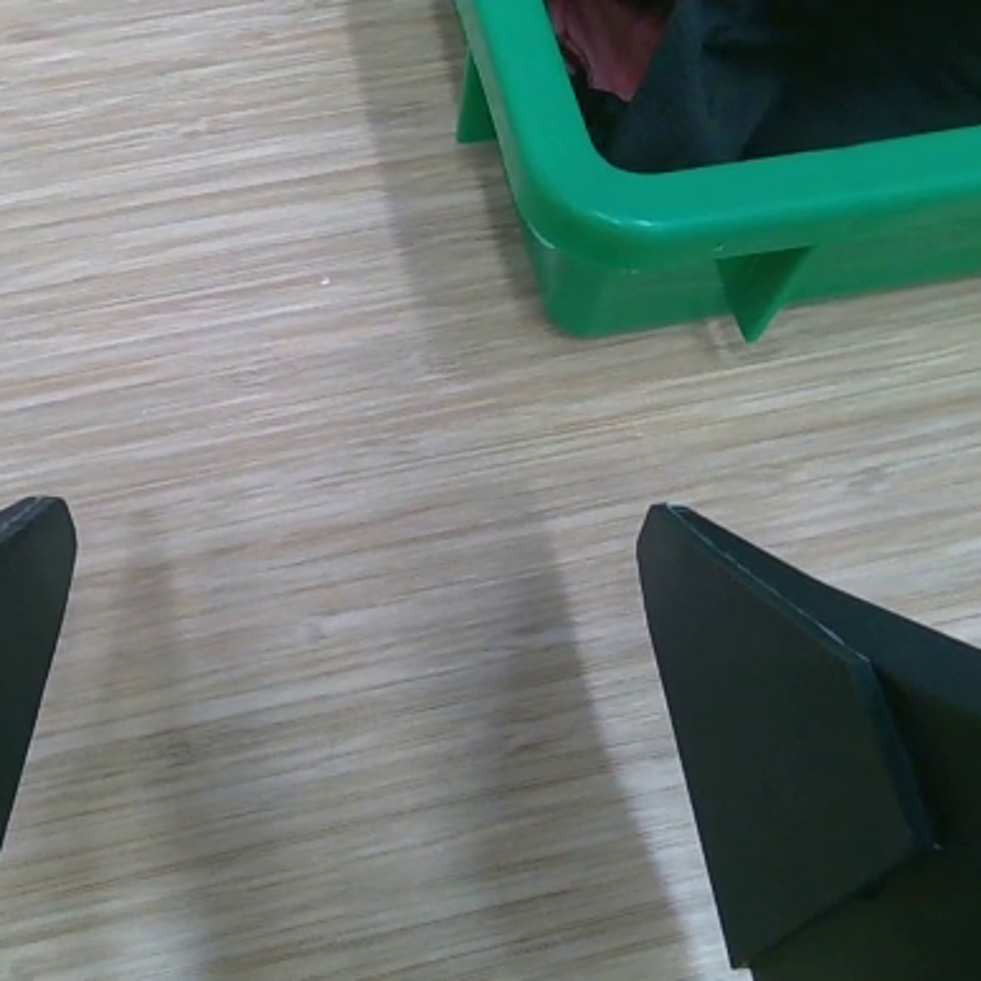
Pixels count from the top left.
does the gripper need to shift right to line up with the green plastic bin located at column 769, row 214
yes
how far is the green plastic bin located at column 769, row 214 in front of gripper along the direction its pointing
~0.040 metres
